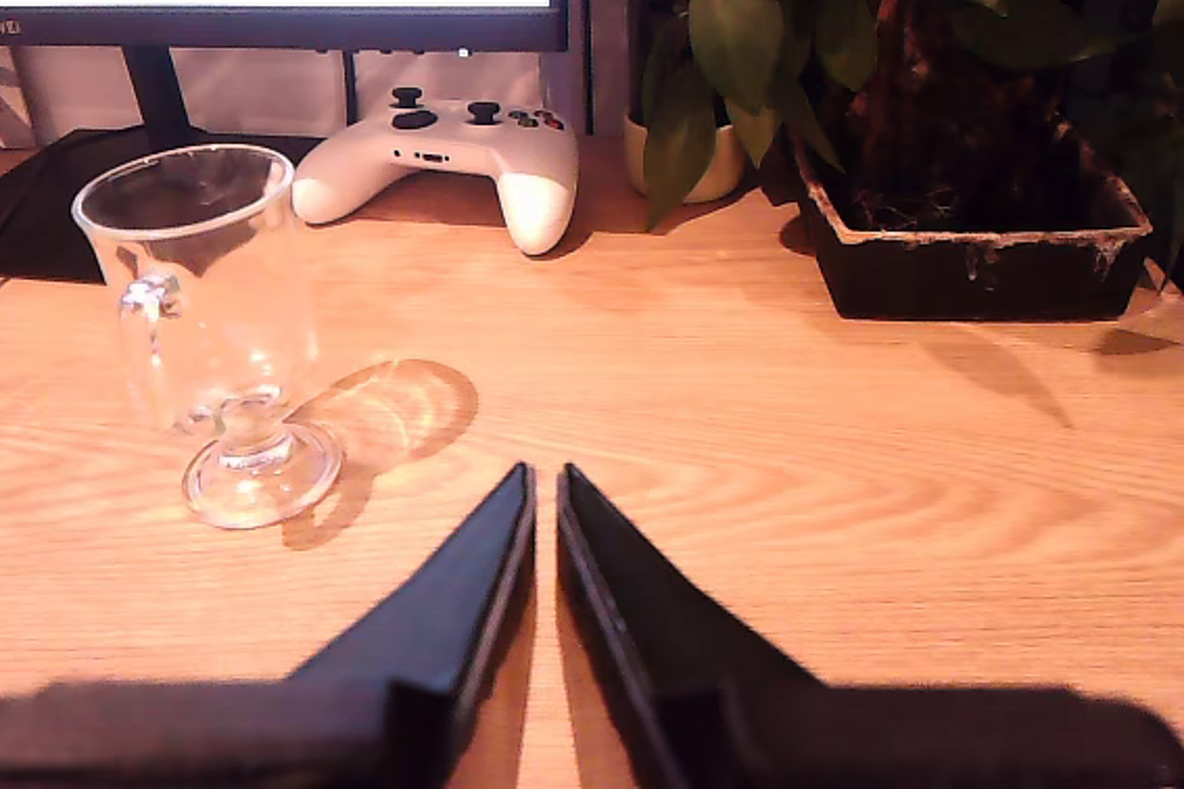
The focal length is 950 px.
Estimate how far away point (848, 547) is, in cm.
29.5
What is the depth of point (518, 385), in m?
0.379
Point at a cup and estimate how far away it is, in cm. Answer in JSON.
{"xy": [245, 330], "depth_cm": 28.0}
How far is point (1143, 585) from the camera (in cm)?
27.7
